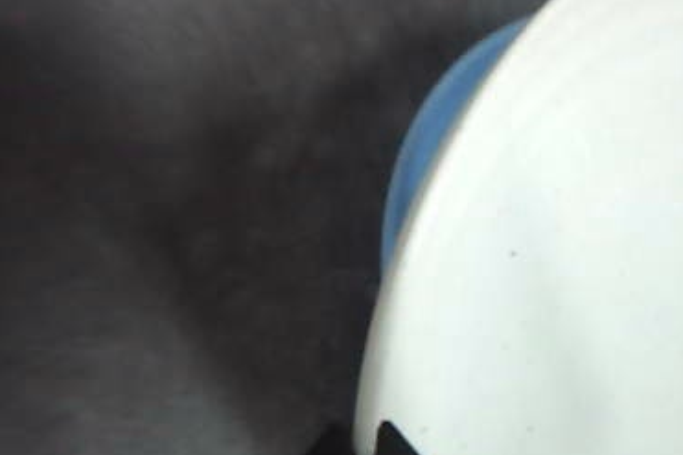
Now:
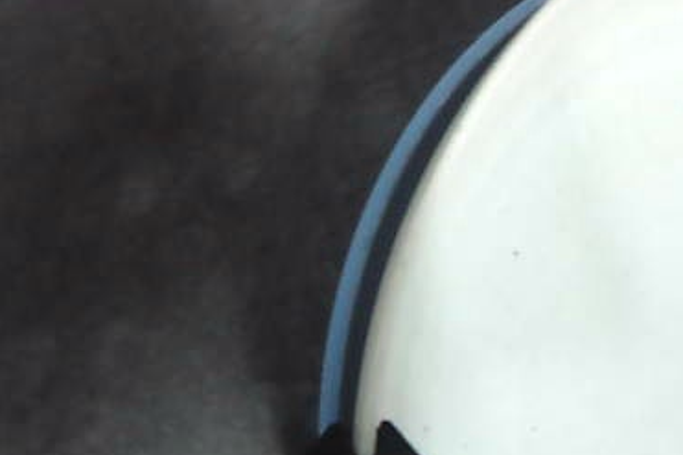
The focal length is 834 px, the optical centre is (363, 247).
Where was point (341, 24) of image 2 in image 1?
[379, 63]
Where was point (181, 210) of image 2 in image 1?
[292, 165]
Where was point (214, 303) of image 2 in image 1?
[313, 219]
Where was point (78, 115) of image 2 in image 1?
[233, 109]
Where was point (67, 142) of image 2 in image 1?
[228, 124]
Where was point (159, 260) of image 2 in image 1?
[281, 193]
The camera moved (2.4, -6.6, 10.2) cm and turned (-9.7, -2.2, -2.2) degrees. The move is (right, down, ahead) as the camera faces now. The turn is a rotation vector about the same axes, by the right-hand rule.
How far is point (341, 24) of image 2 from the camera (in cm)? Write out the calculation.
In image 1: (379, 63)
Lens distortion: small
Corrected for the turn = (379, 63) rotated by (9.7, 2.2, 2.2) degrees = (423, -91)
Parallax in y = -91 - 24 = -115 px
Pixels from centre = -91 - 247 = -338 px
Depth = (focal length × move down - pixels from centre × move ahead) / parallax = (834 × (-6.6) - (-338) × 10.2) / (-115) = (-5504.4 - (-3447.6)) / (-115) = -2056.8 / (-115) = 17.9 cm
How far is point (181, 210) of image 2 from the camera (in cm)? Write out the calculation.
In image 1: (292, 165)
Lens distortion: small
Corrected for the turn = (292, 165) rotated by (9.7, 2.2, 2.2) degrees = (329, 17)
Parallax in y = 17 - 210 = -193 px
Pixels from centre = 17 - 247 = -230 px
Depth = (focal length × move down - pixels from centre × move ahead) / parallax = (834 × (-6.6) - (-230) × 10.2) / (-193) = (-5504.4 - (-2346)) / (-193) = -3158.4 / (-193) = 16.4 cm
